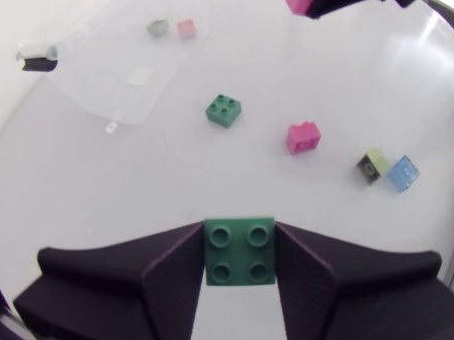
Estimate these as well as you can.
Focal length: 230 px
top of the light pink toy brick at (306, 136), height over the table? about 3.2 centimetres
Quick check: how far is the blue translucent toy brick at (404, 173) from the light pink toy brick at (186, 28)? about 43.1 centimetres
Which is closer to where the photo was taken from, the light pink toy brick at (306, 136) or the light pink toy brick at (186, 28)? the light pink toy brick at (306, 136)
